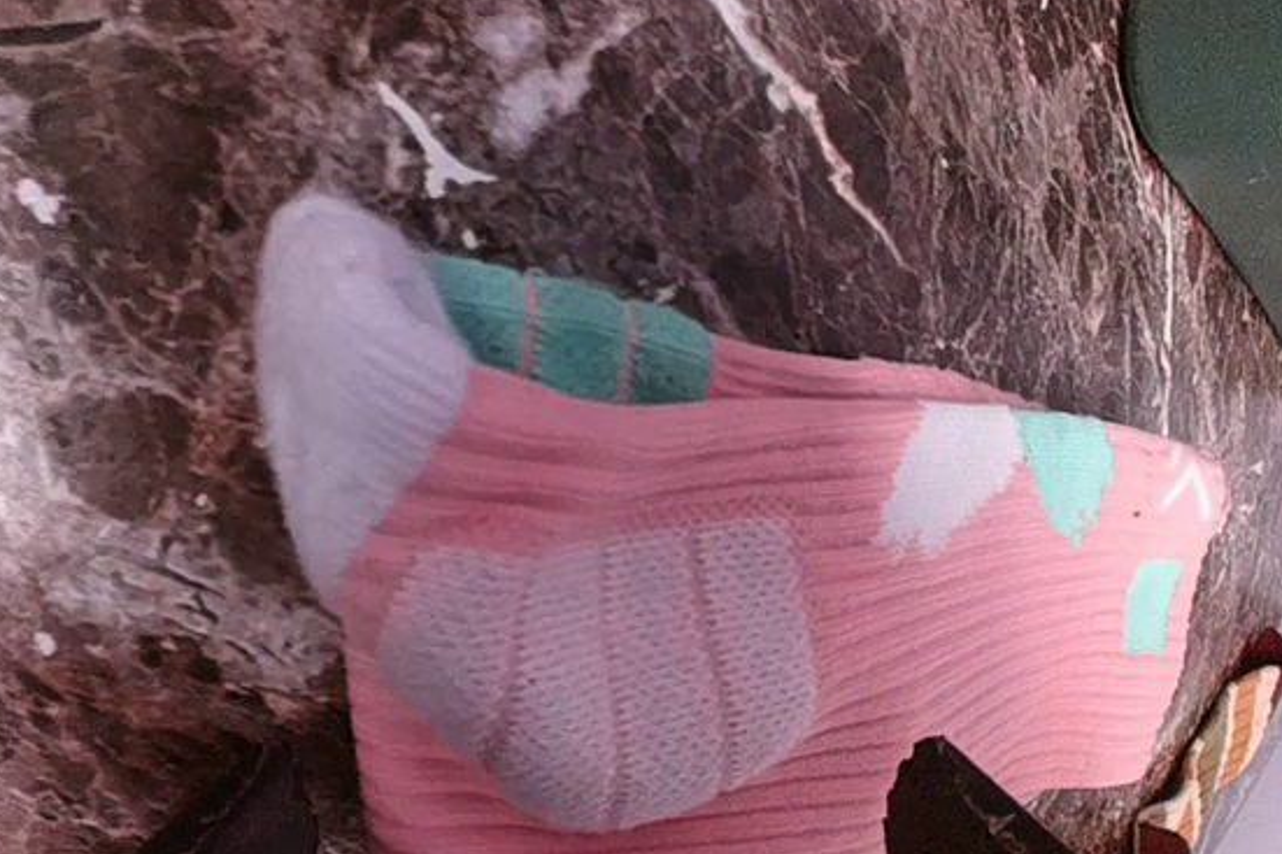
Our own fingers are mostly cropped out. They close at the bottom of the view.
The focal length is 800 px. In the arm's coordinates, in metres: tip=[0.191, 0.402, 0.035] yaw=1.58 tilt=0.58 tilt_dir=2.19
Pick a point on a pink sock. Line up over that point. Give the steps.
Pink sock: pixel (806, 636)
Going straight down, the gripper lands at: (597, 830)
Offset right in the picture ≈ 0.029 m
Offset up in the picture ≈ 0.023 m
Picture right, in the arm's axes = (cos(yaw), sin(yaw)) = (cos(1.58), sin(1.58)) = (-0.009, 1.000)
Picture up, in the arm's axes = (-sin(yaw), cos(yaw)) = (-1.000, -0.009)
Move = offset right × picture right + offset up × picture up = 0.029 × (-0.009, 1.000) + 0.023 × (-1.000, -0.009) = (-0.023, 0.029) m
Target = tip + move = (0.191, 0.402) + (-0.023, 0.029) = (0.168, 0.431) m
Length of the move = √((-0.023)² + 0.029²) = 0.037 m
Lined up before the move (within 0.02 m)? 0.037 ≥ 0.02, so no
